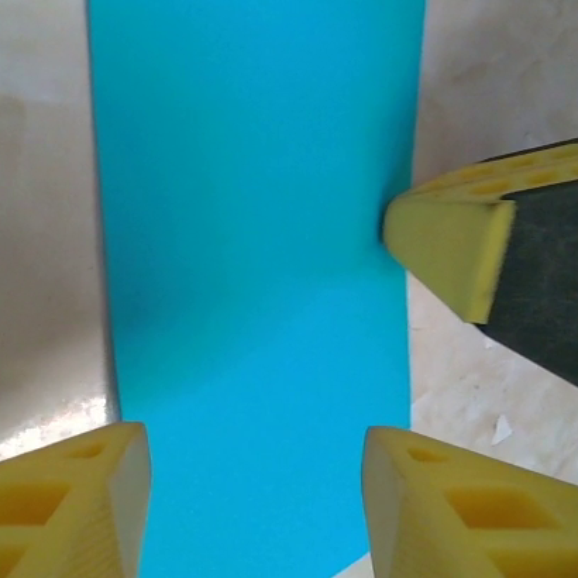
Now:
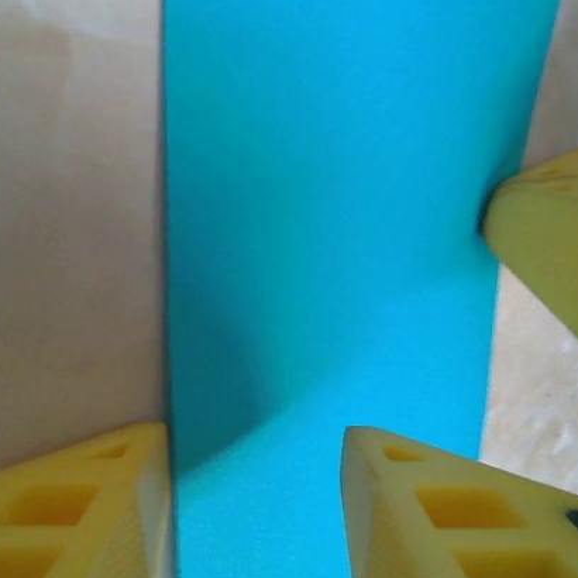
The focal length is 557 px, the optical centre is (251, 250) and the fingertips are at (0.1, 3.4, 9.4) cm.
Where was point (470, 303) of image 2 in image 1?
[381, 302]
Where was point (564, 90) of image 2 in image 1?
[447, 122]
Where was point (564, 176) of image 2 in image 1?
[438, 188]
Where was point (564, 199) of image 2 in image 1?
[434, 203]
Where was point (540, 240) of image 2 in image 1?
[420, 240]
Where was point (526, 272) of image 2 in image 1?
[414, 268]
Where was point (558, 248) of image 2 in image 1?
[433, 245]
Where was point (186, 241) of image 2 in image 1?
[122, 248]
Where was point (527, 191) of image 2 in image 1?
[408, 201]
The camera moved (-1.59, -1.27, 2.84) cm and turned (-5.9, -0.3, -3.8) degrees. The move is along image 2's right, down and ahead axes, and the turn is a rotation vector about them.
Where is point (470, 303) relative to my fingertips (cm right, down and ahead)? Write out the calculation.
Match in image 1: (381, 302)
Lens distortion: small
Without the rotation = (381, 302) rotated by (5.9, 0.3, 3.8) degrees = (382, 253)
Disparity in x = 382 - 470 = -88 px
Pixels from centre = 382 - 251 = 131 px
Depth = (focal length * move right - pixels from centre * move ahead) / disparity = (557 * (-1.59) - 131 * 2.84) / (-88) = (-885.63 - 372.04) / (-88) = -1257.67 / (-88) = 14.3 cm
Right of the camera = (x - centre x) * depth / focal length = (470 - 251) * 14.3 / 557 = 5.6 cm
Down from the camera = (y - centre y) * depth / focal length = (303 - 250) * 14.3 / 557 = 1.4 cm
From the fingertips = (right, down, depth) - fingertips = (5.6, 1.4, 14.3) - (0.1, 3.4, 9.4) = (5.5, -2.0, 4.9) cm
Between the fingers? no
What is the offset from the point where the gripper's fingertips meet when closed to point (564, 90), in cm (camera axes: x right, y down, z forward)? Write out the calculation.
Match in image 1: (447, 122)
Lens distortion: small
Without the rotation = (447, 122) rotated by (5.9, 0.3, 3.8) degrees = (466, 74)
Disparity in x = 466 - 564 = -98 px
Pixels from centre = 466 - 251 = 215 px
Depth = (focal length * move right - pixels from centre * move ahead) / disparity = (557 * (-1.59) - 215 * 2.84) / (-98) = (-885.63 - 610.6) / (-98) = -1496.23 / (-98) = 15.3 cm
Right of the camera = (x - centre x) * depth / focal length = (564 - 251) * 15.3 / 557 = 8.6 cm
Down from the camera = (y - centre y) * depth / focal length = (90 - 250) * 15.3 / 557 = -4.4 cm
From the fingertips = (right, down, depth) - fingertips = (8.6, -4.4, 15.3) - (0.1, 3.4, 9.4) = (8.5, -7.8, 5.9) cm
Between the fingers? no
